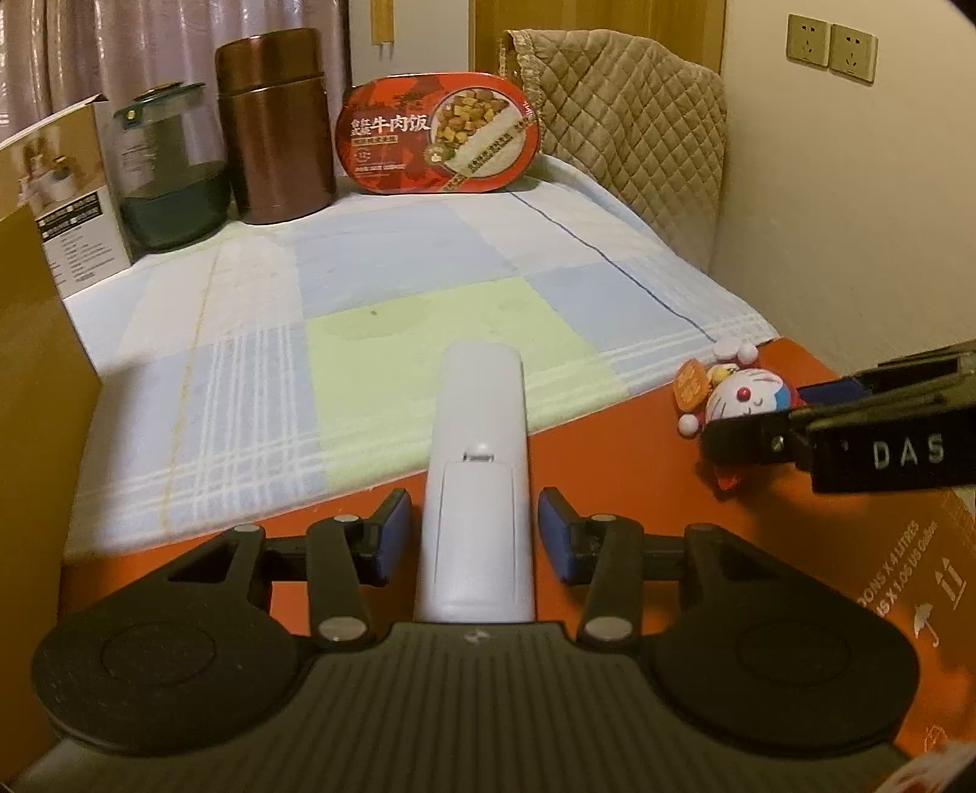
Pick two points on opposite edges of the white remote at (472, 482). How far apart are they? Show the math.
Actual span ≈ 3.5 cm
Edge pixels: (426, 482), (529, 482)
Span in pixels = 529 − 426 = 103 px
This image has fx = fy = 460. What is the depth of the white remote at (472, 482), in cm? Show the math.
Depth = focal length × actual span / span in pixels = 460 × 3.5 / 103 = 15.6 cm
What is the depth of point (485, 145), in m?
0.409
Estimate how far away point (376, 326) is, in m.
0.257
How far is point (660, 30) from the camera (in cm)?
51.0
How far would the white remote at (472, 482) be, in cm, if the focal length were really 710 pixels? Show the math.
Depth = focal length × actual span / span in pixels = 710 × 3.5 / 103 = 24.1 cm
